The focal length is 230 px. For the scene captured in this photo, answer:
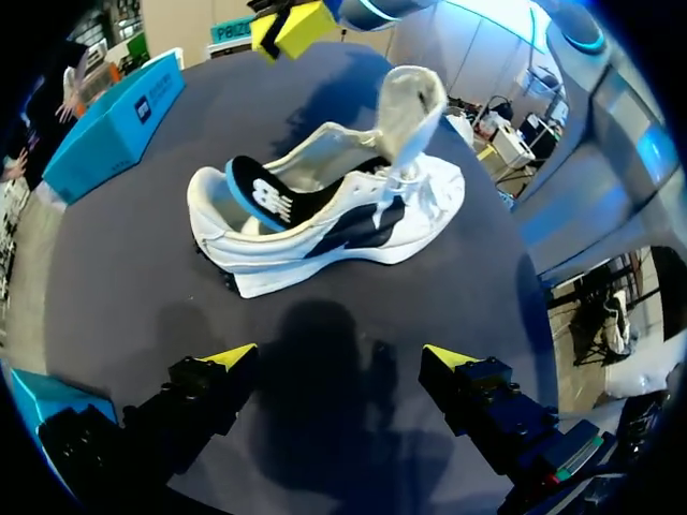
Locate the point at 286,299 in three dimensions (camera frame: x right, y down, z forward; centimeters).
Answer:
(-5.4, 3.6, 21.5)

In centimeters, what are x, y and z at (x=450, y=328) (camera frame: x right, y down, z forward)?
(11.7, 7.1, 21.8)

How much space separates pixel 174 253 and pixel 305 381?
0.208 m

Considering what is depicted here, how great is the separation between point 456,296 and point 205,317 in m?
0.273

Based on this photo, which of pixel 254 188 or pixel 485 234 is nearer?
pixel 254 188

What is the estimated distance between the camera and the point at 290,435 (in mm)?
165

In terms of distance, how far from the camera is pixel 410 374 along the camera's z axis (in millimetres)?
197

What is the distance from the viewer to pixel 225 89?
14.64 inches

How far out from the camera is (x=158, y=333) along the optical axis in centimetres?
18.2

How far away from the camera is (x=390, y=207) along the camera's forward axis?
0.184 meters

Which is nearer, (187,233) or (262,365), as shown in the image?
(262,365)

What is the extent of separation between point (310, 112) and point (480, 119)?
2189 millimetres

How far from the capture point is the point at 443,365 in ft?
0.257

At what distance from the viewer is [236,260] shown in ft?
0.516

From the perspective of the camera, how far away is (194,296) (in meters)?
0.204

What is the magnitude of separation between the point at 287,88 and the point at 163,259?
415 mm

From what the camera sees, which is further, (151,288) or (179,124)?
(179,124)

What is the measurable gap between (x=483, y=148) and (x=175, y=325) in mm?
2391

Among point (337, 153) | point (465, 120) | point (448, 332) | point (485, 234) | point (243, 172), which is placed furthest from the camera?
point (465, 120)

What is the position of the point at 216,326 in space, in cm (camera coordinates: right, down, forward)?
(-12.5, 6.4, 19.6)

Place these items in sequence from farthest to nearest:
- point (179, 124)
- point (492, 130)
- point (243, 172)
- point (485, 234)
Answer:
point (492, 130), point (179, 124), point (485, 234), point (243, 172)

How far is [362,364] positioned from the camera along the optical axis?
0.198 m

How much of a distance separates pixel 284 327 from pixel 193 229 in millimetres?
122
